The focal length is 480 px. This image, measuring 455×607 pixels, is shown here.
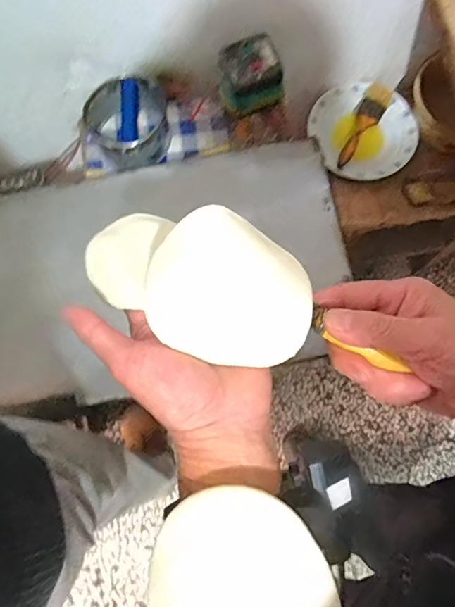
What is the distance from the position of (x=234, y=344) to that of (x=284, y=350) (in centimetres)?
3.3

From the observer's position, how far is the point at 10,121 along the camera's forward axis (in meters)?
0.828

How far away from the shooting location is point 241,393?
28.9 cm

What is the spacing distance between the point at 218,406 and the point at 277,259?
0.356ft

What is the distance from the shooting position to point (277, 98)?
2.425ft

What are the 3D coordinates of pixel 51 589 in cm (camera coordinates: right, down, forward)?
(-15.5, 25.1, 41.8)

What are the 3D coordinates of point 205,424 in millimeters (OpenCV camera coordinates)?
(-13, 70, 276)

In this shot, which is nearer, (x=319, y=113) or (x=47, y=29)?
(x=47, y=29)

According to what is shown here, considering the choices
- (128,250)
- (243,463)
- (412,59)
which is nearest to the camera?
(243,463)

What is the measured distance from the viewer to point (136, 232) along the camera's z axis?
1.209 feet

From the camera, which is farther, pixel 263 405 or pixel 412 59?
pixel 412 59

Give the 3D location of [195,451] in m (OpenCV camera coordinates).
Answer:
(-0.019, 0.086, 0.275)

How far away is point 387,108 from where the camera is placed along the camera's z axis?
0.919m

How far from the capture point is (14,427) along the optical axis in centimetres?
50.7

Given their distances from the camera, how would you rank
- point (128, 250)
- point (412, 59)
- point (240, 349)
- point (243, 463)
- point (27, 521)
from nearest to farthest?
point (243, 463) → point (240, 349) → point (128, 250) → point (27, 521) → point (412, 59)

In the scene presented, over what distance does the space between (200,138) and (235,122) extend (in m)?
0.068

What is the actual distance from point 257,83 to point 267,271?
1.614 ft

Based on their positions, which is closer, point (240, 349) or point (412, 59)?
point (240, 349)

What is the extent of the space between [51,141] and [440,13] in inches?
26.34

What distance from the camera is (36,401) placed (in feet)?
2.179

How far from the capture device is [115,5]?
0.730m

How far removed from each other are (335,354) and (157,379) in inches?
4.78

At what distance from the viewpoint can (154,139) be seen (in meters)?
0.758
